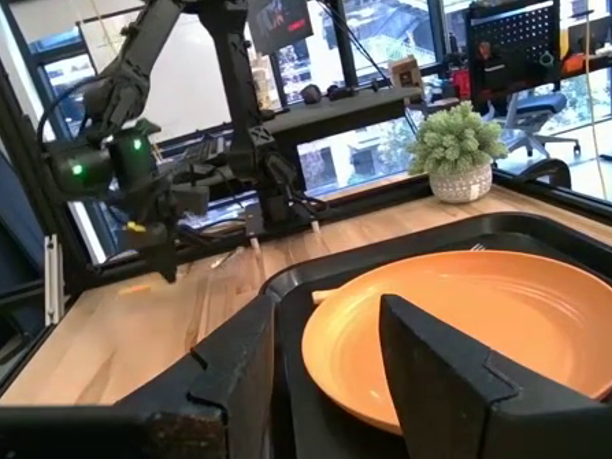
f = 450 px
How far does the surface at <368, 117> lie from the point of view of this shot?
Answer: From the viewpoint of this photo, the surface at <368, 117> is 112.2 cm away.
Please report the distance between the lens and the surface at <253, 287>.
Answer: The surface at <253, 287> is at a depth of 60.7 cm.
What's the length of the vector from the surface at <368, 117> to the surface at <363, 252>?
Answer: Measured point to point, the surface at <368, 117> and the surface at <363, 252> are 62.4 cm apart.
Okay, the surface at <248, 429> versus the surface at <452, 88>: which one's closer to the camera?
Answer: From the camera's viewpoint, the closer of the surface at <248, 429> and the surface at <452, 88> is the surface at <248, 429>.
